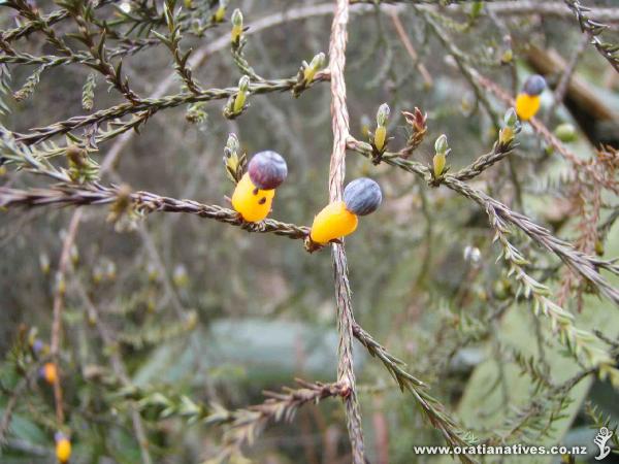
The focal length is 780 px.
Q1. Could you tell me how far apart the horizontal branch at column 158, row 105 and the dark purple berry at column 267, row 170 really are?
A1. 23 mm

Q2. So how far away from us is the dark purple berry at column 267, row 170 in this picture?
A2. 87 mm

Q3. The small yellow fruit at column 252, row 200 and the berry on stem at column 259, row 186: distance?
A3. 3 mm

